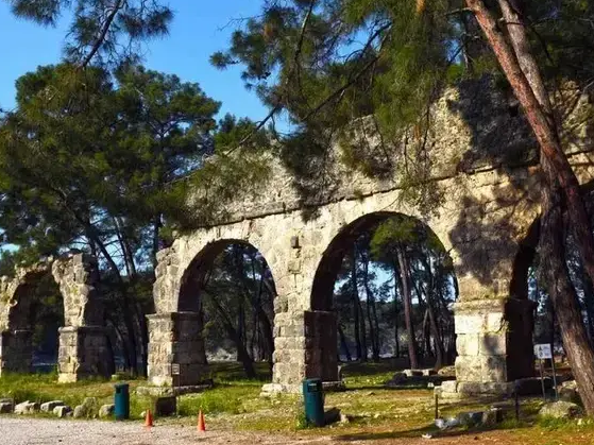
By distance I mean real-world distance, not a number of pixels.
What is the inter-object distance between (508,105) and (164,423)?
21.5 feet

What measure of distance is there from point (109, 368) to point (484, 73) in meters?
17.9

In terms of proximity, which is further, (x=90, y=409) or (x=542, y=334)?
(x=542, y=334)

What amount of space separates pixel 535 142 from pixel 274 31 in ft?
12.9

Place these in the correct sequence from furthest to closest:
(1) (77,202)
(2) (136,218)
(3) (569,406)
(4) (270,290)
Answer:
(4) (270,290) → (1) (77,202) → (2) (136,218) → (3) (569,406)

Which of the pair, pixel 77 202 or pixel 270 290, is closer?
pixel 77 202

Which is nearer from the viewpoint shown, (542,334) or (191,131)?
(191,131)

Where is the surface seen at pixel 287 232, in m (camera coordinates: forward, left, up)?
(14.01, 0.16, -0.17)

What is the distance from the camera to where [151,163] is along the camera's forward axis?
2169cm

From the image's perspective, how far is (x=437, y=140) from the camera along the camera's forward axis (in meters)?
12.1

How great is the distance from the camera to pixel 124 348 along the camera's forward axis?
27718mm

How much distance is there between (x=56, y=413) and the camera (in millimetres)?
11665

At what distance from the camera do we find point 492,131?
37.5 ft

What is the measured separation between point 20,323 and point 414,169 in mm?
14656

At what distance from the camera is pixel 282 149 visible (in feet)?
34.4

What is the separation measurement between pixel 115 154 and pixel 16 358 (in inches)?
248

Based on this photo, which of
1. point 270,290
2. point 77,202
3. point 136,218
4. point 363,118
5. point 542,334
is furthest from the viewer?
point 542,334

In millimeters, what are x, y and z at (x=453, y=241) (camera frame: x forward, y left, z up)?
(11671, -2374, -291)

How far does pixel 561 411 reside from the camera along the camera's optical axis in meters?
7.84

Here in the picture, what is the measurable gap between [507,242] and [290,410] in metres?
3.91

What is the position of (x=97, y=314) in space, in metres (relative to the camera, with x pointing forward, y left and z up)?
(19.43, 4.87, -2.26)

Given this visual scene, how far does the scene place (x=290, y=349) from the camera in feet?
44.1

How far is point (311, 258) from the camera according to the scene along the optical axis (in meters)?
13.5
